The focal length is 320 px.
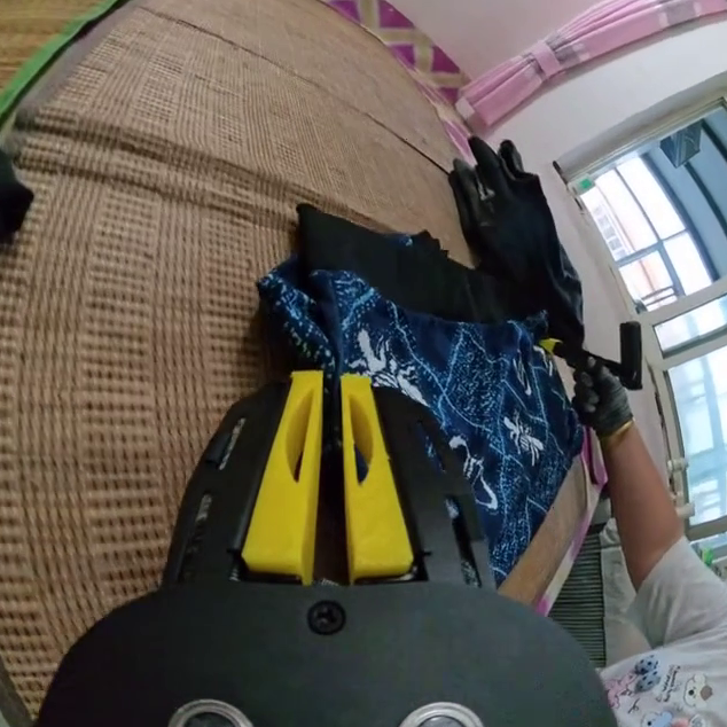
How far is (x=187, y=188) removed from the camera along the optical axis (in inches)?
6.98

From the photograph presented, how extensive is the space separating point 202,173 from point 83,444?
0.192 meters

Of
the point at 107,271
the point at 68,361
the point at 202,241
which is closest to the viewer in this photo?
the point at 68,361

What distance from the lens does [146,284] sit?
14.4 cm

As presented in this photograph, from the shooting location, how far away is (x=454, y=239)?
48.2cm

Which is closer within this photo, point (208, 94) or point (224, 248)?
point (224, 248)

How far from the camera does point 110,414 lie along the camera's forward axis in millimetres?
116

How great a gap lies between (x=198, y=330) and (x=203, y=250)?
0.054 m

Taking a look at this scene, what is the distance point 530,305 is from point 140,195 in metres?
0.597

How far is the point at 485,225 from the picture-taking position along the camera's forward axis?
48.4 centimetres

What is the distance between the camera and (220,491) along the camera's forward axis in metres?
0.071

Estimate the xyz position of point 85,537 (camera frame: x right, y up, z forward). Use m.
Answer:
(-0.115, -0.073, 0.090)

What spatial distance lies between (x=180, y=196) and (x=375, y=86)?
0.722m

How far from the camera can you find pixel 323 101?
0.378 m

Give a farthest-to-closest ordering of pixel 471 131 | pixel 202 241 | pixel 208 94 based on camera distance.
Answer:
pixel 471 131
pixel 208 94
pixel 202 241

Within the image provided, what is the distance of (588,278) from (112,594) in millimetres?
1654

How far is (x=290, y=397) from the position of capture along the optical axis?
10.3 centimetres

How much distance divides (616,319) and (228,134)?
1.535m

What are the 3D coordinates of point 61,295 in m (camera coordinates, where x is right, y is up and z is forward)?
(-0.143, 0.034, 0.109)

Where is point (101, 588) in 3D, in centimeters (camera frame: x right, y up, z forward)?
(-10.9, -9.6, 8.6)

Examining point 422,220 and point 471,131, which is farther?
point 471,131

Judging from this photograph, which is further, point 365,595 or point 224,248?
point 224,248

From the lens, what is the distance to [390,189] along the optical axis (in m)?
0.391
